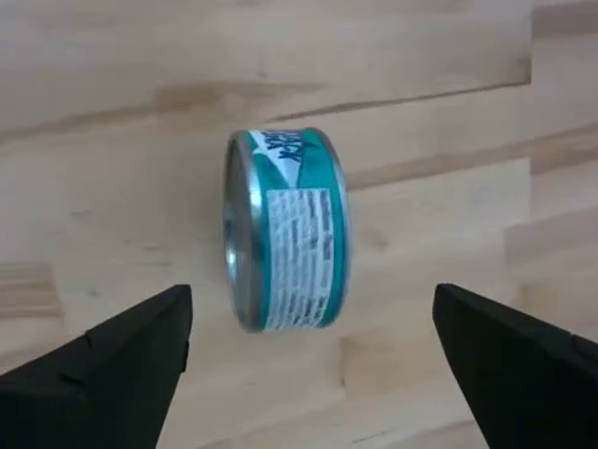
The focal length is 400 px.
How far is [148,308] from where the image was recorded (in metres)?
0.09

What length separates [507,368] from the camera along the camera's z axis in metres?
0.08

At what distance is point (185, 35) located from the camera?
0.18 meters

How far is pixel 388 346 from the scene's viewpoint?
25.6cm

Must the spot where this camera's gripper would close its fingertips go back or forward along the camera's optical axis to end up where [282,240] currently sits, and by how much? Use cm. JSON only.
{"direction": "forward", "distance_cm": 2.0}

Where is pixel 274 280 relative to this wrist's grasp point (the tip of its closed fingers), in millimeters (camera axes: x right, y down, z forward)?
(-13, -2, 22)

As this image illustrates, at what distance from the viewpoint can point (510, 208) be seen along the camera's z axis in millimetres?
265

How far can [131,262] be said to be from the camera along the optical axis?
198 mm

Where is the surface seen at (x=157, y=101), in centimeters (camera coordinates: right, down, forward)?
(-6.7, -5.8, 18.7)

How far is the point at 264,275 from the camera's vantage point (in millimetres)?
131

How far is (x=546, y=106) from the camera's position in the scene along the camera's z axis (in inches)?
10.14

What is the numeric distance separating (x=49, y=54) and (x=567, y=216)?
0.32m

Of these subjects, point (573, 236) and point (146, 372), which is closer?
point (146, 372)

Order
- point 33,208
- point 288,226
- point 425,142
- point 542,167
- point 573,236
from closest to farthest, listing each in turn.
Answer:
point 288,226
point 33,208
point 425,142
point 542,167
point 573,236

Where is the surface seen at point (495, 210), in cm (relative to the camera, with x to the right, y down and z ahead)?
(12.4, -0.9, 26.1)

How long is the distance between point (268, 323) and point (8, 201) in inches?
5.27

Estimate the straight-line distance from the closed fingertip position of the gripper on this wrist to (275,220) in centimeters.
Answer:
3.2

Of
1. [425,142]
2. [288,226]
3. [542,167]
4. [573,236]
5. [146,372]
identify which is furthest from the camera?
[573,236]

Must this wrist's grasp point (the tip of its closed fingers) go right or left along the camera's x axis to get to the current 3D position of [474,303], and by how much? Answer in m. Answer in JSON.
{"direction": "right", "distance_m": 0.035}

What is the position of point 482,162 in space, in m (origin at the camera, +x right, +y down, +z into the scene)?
(0.111, -0.037, 0.251)

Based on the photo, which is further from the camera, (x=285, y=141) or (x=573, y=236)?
(x=573, y=236)

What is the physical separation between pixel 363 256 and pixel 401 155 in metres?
0.06

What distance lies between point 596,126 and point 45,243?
1.099 ft

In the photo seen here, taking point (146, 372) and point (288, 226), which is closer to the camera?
point (146, 372)

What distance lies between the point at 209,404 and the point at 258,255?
0.454 ft

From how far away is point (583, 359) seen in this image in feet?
0.22

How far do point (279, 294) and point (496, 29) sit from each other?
207 millimetres
